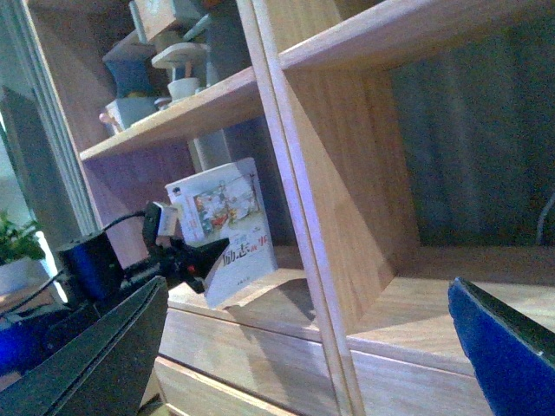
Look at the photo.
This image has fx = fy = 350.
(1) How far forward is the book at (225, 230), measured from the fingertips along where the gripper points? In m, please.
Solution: 0.342 metres.
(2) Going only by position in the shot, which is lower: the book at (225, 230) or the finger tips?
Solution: The finger tips.
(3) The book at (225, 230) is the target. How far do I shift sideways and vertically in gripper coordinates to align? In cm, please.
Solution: 8.5 centimetres left, 20.3 centimetres down.
